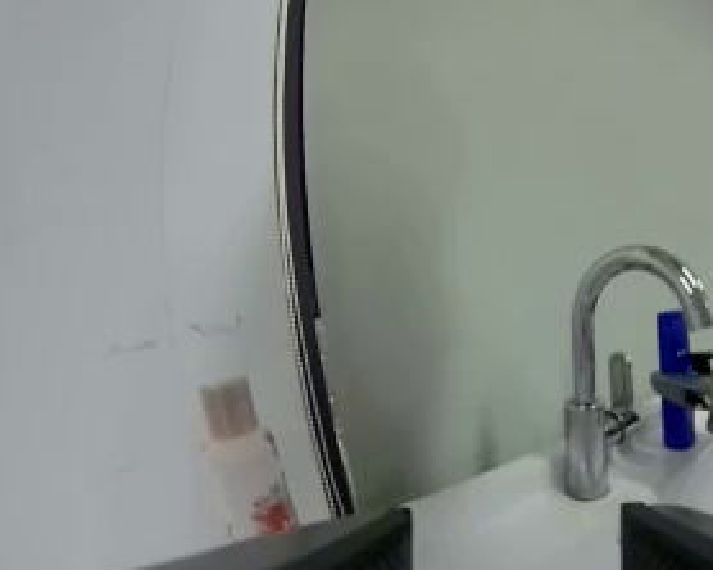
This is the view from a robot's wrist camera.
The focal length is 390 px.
Along the camera's viewing axis, the spot at (293, 181) is 49 centimeters out.
The spot at (465, 288) appears at a camera distance of 52 centimeters.
From the spot at (465, 288) to the spot at (265, 193) it is 30 centimeters.
From the lens, the spot at (711, 47) is about 74 centimeters away.
The nearer to the camera, of the spot at (693, 183) and the spot at (265, 193), is the spot at (265, 193).
In camera coordinates, the spot at (285, 319) has a depth of 34 centimeters.
